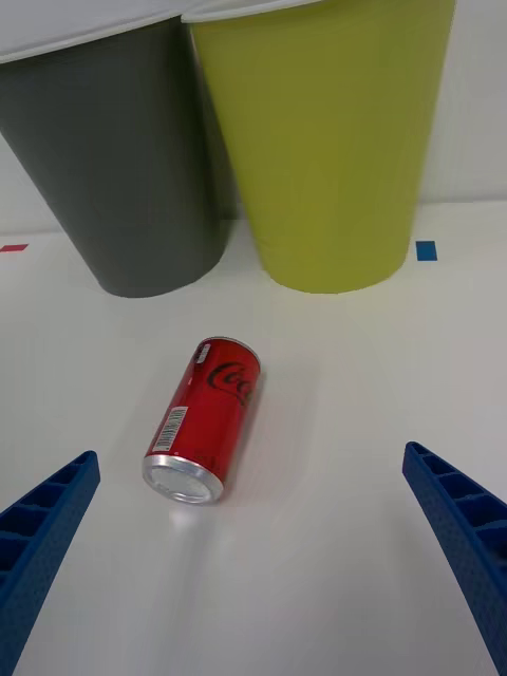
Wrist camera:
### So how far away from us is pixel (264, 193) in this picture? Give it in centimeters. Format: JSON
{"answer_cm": 35.0}

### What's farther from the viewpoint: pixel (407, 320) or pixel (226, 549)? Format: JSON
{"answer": "pixel (407, 320)"}

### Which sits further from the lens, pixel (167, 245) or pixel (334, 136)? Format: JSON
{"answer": "pixel (167, 245)"}

